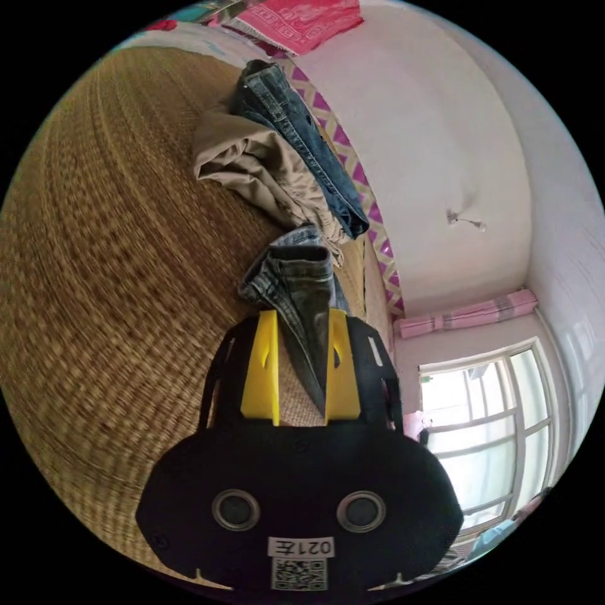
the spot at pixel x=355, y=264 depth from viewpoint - 0.6m
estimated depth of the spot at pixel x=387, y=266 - 2.2m
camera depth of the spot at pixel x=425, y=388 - 1.9m
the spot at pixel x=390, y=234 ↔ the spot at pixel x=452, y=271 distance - 1.0m
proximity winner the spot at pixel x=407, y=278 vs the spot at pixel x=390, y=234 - the spot at pixel x=390, y=234
